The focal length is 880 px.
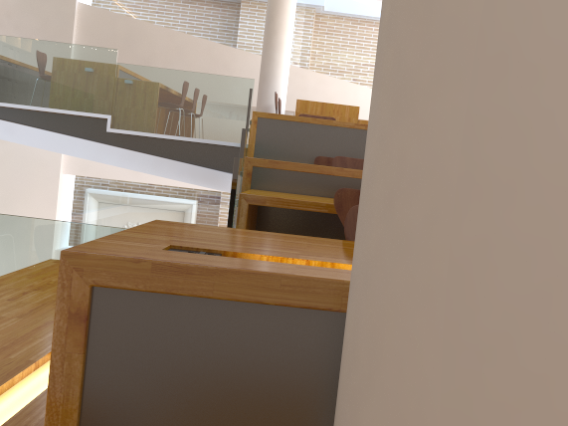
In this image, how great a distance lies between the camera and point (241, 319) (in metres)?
1.36

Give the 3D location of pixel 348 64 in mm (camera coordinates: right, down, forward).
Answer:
(1106, -2537, 15036)

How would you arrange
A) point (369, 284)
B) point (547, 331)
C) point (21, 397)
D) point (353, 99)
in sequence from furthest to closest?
point (353, 99) → point (21, 397) → point (369, 284) → point (547, 331)

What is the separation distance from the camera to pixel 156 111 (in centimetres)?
1050

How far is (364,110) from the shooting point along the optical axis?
14.8 metres

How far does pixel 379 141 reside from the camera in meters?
1.02

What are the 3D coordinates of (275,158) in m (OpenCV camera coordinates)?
(-0.08, -0.48, 7.92)

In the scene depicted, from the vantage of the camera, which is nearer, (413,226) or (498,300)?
(498,300)

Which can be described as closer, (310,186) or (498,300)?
(498,300)

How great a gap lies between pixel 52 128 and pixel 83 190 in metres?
4.60

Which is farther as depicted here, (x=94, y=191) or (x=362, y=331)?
(x=94, y=191)

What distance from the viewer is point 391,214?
0.98m

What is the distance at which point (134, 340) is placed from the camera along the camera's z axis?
1.37 m

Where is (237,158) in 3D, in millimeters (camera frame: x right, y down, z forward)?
(-208, -244, 4010)

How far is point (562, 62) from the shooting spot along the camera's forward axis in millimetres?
865

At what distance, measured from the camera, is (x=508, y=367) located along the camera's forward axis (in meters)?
0.89

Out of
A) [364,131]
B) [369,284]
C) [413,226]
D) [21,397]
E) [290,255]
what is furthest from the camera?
[364,131]

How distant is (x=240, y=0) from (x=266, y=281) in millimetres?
14218

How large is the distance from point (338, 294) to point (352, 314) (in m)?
0.28

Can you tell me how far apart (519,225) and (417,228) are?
114mm

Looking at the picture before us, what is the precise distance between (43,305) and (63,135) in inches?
312

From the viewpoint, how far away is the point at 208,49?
14.9m

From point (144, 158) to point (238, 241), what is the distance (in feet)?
29.3
